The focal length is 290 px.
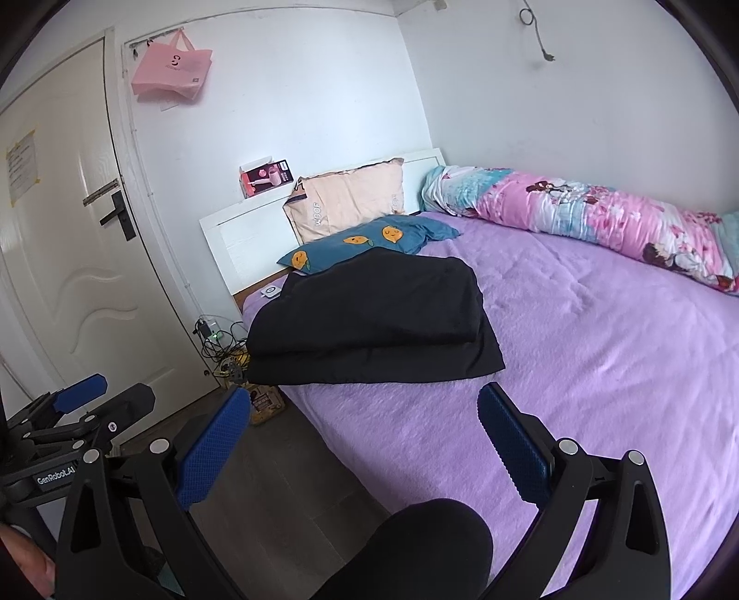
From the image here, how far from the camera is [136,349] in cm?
105.0

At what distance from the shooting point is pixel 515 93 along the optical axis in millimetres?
1015

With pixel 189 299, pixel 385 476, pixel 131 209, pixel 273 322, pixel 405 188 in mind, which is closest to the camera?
pixel 385 476

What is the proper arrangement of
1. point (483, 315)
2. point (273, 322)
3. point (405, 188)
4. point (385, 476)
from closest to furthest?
point (385, 476)
point (483, 315)
point (273, 322)
point (405, 188)

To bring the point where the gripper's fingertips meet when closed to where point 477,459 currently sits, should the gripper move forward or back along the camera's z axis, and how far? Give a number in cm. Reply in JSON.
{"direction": "forward", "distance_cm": 25.5}

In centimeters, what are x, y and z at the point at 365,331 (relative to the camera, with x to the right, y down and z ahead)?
(0.6, 3.9, 57.1)

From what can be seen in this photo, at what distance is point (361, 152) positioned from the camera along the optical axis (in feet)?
4.513

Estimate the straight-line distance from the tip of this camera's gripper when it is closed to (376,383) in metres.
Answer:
0.468

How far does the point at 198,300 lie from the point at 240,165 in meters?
0.640

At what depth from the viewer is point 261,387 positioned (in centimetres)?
104.8

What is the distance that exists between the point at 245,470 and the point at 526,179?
1.724 m

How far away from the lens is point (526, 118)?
1065 millimetres

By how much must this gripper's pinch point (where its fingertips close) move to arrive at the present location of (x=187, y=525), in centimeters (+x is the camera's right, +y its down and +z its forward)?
(-4.1, 1.2, -8.7)

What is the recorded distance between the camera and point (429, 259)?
2.224 feet

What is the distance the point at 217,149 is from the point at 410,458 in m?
1.309

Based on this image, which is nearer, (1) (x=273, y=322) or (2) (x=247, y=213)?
(1) (x=273, y=322)

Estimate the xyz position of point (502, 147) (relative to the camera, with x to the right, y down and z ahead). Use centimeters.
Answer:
(78.6, -92.3, 127.4)

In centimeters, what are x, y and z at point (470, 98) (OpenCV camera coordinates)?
(63.0, -124.3, 123.4)

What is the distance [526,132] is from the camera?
1.112 m

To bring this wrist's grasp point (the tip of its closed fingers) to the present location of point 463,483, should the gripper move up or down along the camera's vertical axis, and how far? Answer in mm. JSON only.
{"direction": "down", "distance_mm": 226}

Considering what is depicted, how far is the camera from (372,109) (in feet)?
4.351

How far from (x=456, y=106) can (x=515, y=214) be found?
2.863 ft

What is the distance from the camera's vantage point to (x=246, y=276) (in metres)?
1.142

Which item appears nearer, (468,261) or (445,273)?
(445,273)

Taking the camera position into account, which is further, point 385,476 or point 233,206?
point 233,206

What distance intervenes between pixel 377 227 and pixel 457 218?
18.12 inches

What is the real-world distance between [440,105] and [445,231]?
0.990m
